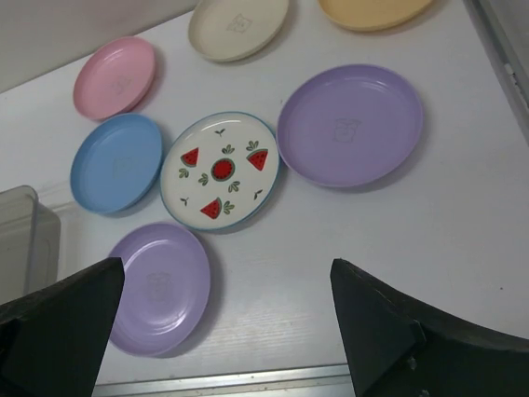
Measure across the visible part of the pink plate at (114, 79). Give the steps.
Physical span: about 20.1 cm
Opposite edges: (80, 113), (149, 44)
Span in the image = sqrt((149 - 80)^2 + (113 - 44)^2) = 98 px
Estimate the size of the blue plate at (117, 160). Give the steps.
Physical span: about 19.6 cm
Opposite edges: (89, 210), (145, 117)
Span in the image = sqrt((145 - 89)^2 + (210 - 117)^2) = 109 px
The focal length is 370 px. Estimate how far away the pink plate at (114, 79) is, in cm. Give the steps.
Depth = focal length * physical span / span in the image = 370 * 20.1 / 98 = 75.9 cm
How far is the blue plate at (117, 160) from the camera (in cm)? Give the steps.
Depth = focal length * physical span / span in the image = 370 * 19.6 / 109 = 66.5 cm
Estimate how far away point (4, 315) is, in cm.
8.6
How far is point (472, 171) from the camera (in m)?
0.45
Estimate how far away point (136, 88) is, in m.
0.73
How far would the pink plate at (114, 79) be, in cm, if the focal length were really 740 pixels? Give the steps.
Depth = focal length * physical span / span in the image = 740 * 20.1 / 98 = 151.8 cm
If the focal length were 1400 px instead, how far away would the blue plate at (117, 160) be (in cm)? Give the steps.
Depth = focal length * physical span / span in the image = 1400 * 19.6 / 109 = 251.7 cm
